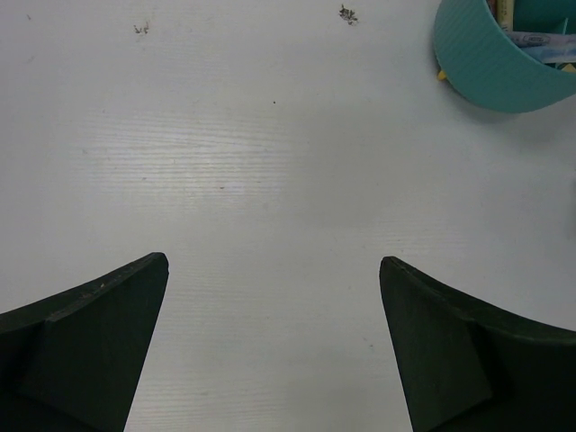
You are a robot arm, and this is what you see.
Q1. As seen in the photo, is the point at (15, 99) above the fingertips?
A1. yes

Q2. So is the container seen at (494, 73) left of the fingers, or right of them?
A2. right

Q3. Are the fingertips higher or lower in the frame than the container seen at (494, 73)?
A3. lower

